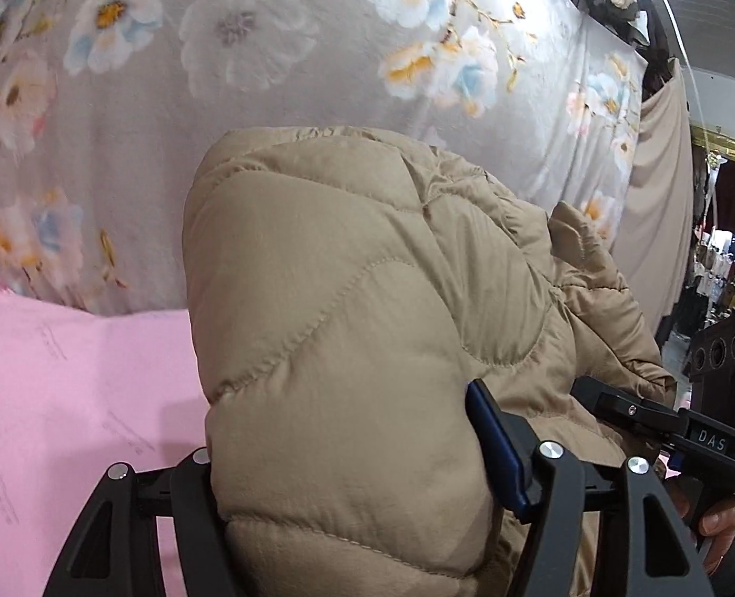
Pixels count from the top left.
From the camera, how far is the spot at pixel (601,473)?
58 mm.

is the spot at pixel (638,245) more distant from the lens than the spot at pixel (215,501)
Yep.

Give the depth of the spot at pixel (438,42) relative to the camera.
470 mm.

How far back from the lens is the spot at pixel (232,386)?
66 mm.

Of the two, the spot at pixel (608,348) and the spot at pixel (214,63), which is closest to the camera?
The spot at pixel (608,348).

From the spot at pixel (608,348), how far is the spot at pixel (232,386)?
199 mm.

